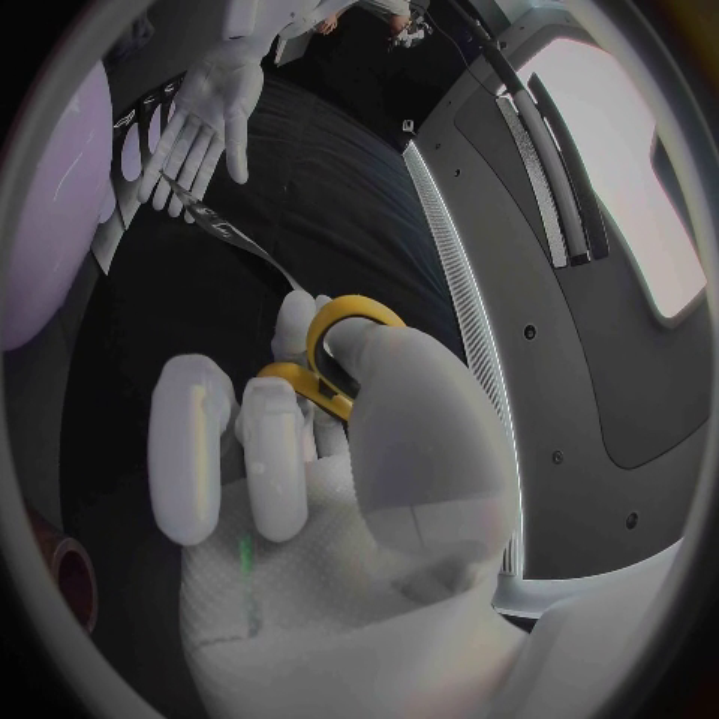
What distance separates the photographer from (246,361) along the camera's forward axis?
56.2 centimetres

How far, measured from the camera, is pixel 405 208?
4.979 feet

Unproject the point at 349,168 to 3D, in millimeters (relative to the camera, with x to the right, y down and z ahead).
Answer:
(-30, -1137, 1255)

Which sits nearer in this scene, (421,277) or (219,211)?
(219,211)

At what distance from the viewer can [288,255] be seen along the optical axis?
0.755m

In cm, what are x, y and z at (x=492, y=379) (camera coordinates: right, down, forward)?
(89.8, 11.1, 113.0)

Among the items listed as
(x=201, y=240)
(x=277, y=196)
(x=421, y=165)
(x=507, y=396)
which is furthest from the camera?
(x=421, y=165)

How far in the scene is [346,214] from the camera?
1.048 m

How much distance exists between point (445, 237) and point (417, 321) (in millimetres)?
879

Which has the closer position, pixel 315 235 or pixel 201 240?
pixel 201 240

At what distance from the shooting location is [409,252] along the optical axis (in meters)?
1.306

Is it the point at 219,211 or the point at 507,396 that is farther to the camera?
the point at 507,396

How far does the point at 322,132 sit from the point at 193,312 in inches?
63.06

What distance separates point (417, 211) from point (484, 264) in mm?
769

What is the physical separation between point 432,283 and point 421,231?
0.484m

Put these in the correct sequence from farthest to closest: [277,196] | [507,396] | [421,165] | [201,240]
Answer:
1. [421,165]
2. [507,396]
3. [277,196]
4. [201,240]

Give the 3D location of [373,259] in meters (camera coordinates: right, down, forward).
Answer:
(0.109, -0.433, 1.053)

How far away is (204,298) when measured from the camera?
0.531 meters

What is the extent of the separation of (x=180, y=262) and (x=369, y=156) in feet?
5.870

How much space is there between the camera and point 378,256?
3.561 feet

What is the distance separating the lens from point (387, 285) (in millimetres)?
1052

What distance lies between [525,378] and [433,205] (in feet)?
4.754

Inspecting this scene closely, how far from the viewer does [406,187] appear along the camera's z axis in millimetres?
1722
